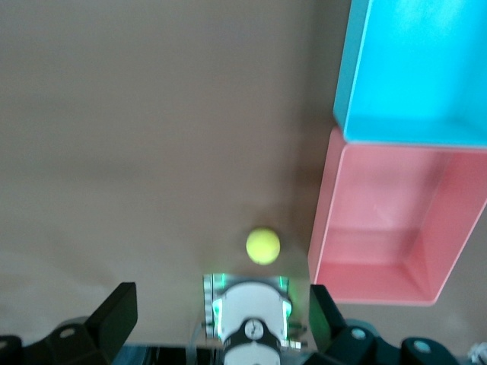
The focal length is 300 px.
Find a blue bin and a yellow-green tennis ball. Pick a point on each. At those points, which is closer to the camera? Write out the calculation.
Blue bin: pixel (412, 87), depth ≈ 47.2 cm
Yellow-green tennis ball: pixel (262, 239), depth ≈ 58.1 cm
Compare the depths: 47.2 < 58.1
Closer to the camera: blue bin
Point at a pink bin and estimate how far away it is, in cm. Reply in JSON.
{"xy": [399, 209], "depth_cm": 58.2}
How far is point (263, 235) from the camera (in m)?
0.588
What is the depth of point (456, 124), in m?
0.478
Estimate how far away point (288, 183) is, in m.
0.559
